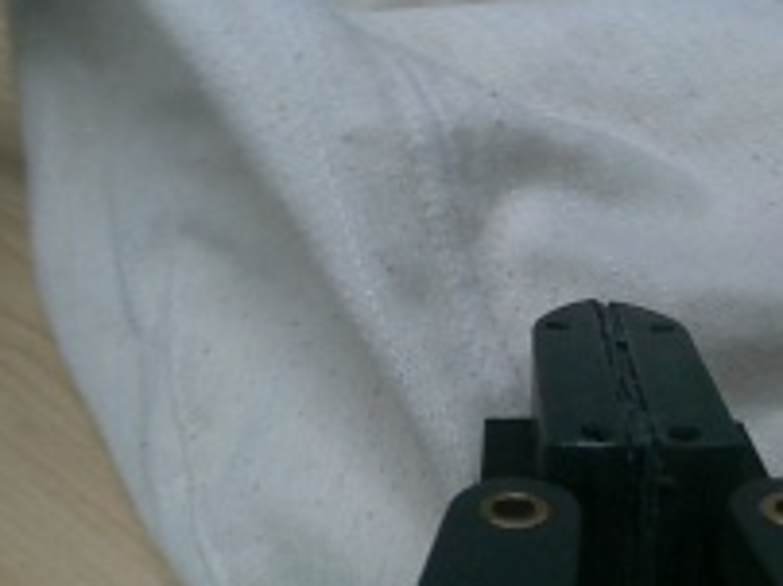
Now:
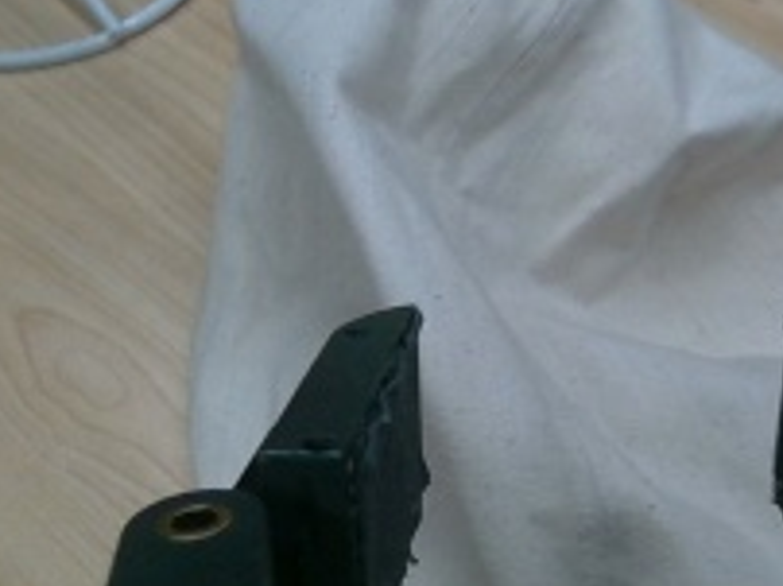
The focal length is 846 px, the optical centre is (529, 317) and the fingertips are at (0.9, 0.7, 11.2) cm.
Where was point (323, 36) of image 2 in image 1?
out of view
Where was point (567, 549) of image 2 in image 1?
[398, 171]
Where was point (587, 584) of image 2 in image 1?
[429, 212]
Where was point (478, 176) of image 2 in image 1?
out of view
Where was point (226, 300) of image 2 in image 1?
[44, 142]
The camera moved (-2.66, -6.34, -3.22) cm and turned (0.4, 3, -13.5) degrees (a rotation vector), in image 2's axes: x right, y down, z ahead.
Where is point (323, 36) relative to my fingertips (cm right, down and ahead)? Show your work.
Same point in image 1: out of view, so can't triangulate
Estimated depth ≈ 19.5 cm
Right of the camera = (x - centre x) × depth / focal length = (323 - 529) × 19.5 / 846 = -4.7 cm
Down from the camera = (y - centre y) × depth / focal length = (36 - 317) × 19.5 / 846 = -6.5 cm
Offset = (right, down, depth) - fingertips = (-4.7, -6.5, 19.5) - (0.9, 0.7, 11.2) = (-5.6, -7.2, 8.3) cm
Between the fingers? no
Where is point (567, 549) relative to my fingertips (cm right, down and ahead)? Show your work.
Same point in image 1: (398, 171)
Lens distortion: small
With the camera's turn undone = (398, 171) rotated by (-0.4, -3, 13.5) degrees = (390, 144)
Parallax in y = 144 - 549 = -405 px
Pixels from centre = 144 - 317 = -173 px
Depth = (focal length × move down - pixels from centre × move ahead) / parallax = (846 × (-6.34) - (-173) × (-3.22)) / (-405) = (-5363.64 - 557.06) / (-405) = -5920.7 / (-405) = 14.6 cm
Right of the camera = (x - centre x) × depth / focal length = (567 - 529) × 14.6 / 846 = 0.7 cm
Down from the camera = (y - centre y) × depth / focal length = (549 - 317) × 14.6 / 846 = 4.0 cm
Offset = (right, down, depth) - fingertips = (0.7, 4.0, 14.6) - (0.9, 0.7, 11.2) = (-0.2, 3.3, 3.4) cm
Between the fingers? no
